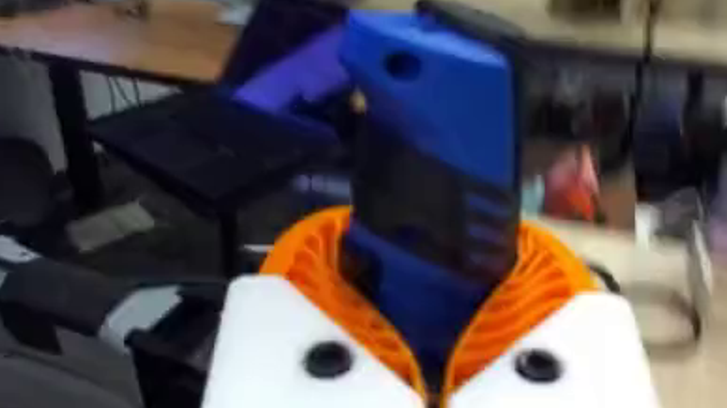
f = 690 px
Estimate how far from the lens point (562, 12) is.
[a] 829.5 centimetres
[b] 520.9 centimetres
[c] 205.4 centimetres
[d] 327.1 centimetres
c

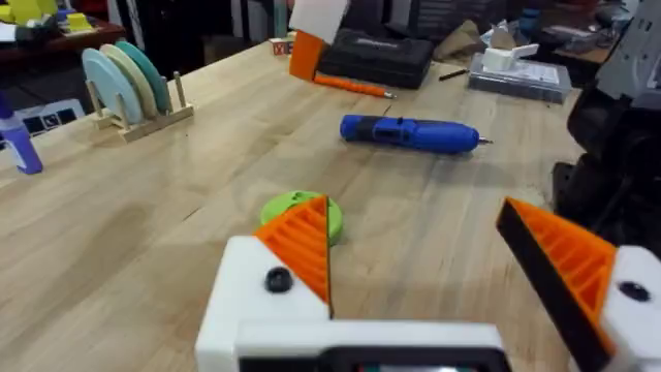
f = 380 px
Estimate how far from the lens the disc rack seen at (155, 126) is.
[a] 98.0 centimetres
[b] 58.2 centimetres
b

